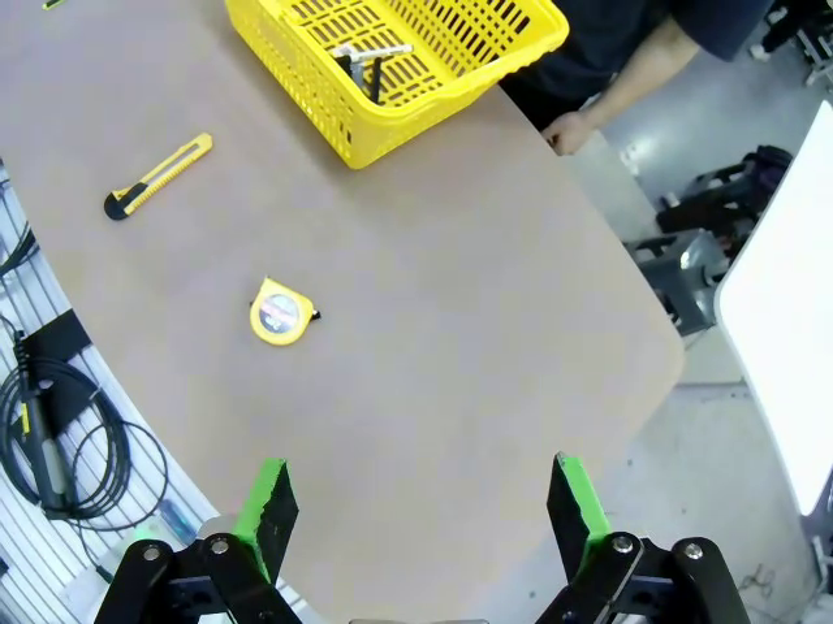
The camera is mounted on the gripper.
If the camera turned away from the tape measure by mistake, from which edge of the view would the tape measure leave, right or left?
left

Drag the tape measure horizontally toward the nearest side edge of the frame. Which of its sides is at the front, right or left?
left

